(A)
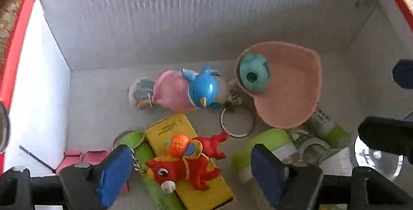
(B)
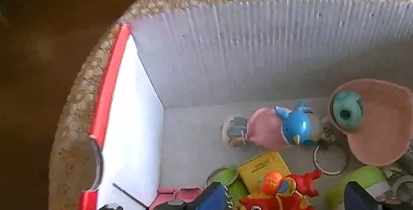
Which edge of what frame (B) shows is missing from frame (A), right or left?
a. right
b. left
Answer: b
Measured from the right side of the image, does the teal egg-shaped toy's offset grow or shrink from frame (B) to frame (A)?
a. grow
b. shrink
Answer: a
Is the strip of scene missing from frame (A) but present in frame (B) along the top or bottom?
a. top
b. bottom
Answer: a
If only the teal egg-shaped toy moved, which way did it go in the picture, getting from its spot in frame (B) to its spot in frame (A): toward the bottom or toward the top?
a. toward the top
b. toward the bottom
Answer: a
